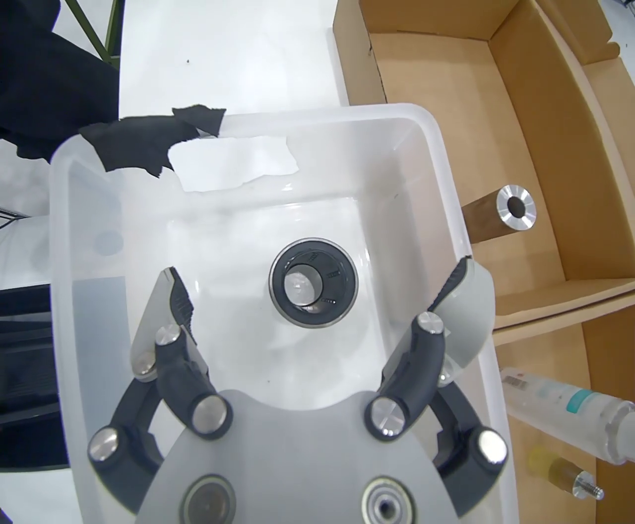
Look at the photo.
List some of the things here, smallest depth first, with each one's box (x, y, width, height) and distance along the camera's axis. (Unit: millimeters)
black cylindrical ring: [269, 238, 89, 90]; 143 mm
metal cylinder: [462, 185, 74, 59]; 174 mm
translucent plastic bin: [51, 104, 458, 419]; 191 mm

